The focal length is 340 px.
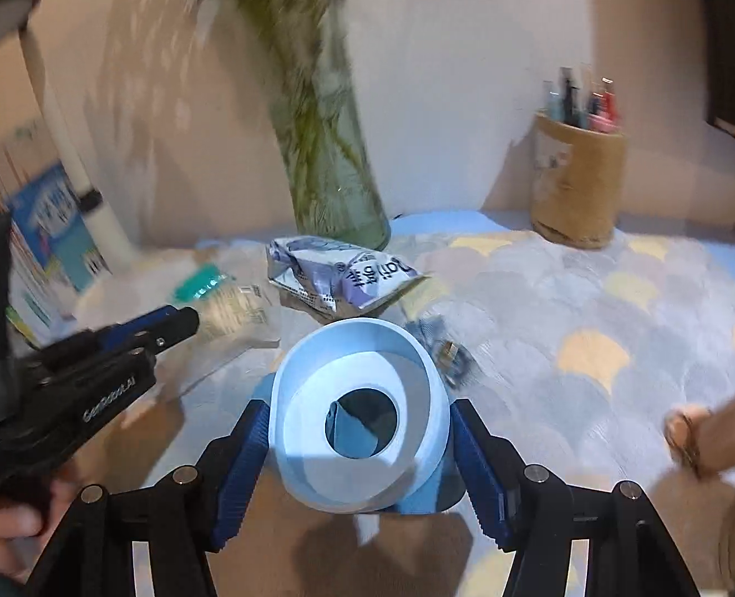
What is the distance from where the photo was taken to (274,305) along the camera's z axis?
11.13 inches

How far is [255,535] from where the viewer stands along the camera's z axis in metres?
0.144

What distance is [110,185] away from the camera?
382mm

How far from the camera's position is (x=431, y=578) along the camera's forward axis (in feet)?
0.387

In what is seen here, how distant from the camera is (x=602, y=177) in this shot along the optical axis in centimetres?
23.2

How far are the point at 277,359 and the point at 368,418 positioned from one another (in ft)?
0.424

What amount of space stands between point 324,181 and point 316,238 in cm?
6.7

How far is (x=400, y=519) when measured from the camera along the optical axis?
0.472 ft

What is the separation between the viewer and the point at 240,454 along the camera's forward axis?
0.260ft

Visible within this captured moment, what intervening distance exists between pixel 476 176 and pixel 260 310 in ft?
0.869

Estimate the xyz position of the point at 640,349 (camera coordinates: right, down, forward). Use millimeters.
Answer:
(196, 33, 185)

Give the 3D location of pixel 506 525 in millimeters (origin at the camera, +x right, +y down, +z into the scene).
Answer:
(31, 49, 59)

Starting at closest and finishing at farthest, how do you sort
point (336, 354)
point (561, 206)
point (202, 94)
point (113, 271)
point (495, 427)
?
point (336, 354), point (495, 427), point (561, 206), point (202, 94), point (113, 271)

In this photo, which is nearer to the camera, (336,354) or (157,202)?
(336,354)

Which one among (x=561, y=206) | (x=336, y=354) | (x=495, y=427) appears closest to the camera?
(x=336, y=354)

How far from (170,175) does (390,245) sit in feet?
0.997

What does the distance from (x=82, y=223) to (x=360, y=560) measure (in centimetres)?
55.2

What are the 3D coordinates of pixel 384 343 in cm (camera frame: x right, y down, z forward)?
(0.7, 1.8, 13.6)

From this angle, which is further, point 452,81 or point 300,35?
point 452,81

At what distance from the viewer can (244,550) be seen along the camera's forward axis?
137mm

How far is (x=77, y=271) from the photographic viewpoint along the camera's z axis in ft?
1.216

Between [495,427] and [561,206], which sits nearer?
[495,427]

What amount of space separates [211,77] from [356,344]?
34.5cm
